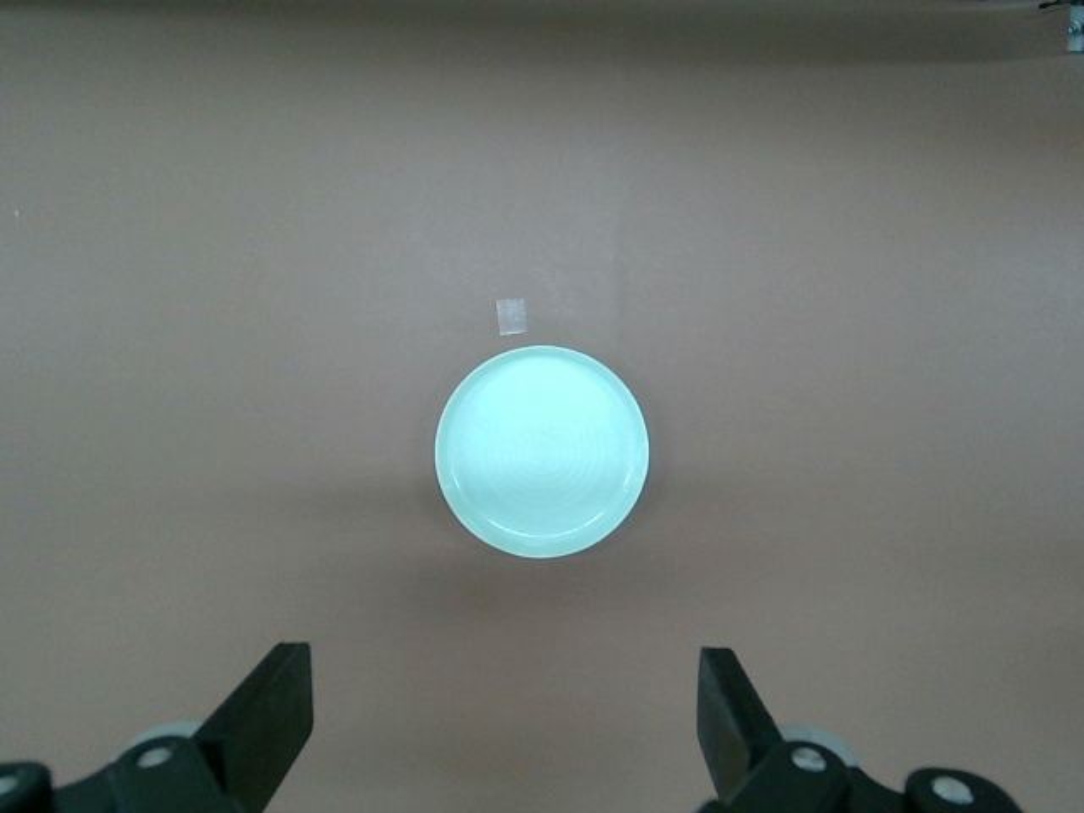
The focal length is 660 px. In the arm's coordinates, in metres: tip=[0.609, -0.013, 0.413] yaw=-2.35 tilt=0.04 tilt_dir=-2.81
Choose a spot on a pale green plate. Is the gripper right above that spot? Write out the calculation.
Pale green plate: pixel (539, 432)
Spot straight below the gripper: (520, 435)
Offset right in the image ≈ 0.017 m
Offset up in the image ≈ 0.003 m
Image right, in the arm's axes = (cos(yaw), sin(yaw)) = (cos(-2.35), sin(-2.35)) = (-0.703, -0.711)
Image up, in the arm's axes = (-sin(yaw), cos(yaw)) = (0.711, -0.703)
Move = offset right × image right + offset up × image up = 0.017 × (-0.703, -0.711) + 0.003 × (0.711, -0.703) = (-0.010, -0.014) m
Target = tip + move = (0.609, -0.013) + (-0.010, -0.014) = (0.599, -0.027) m
Length of the move = √((-0.010)² + (-0.014)²) = 0.017 m
Lined up (within 0.02 m)? 0.017 < 0.02, so yes
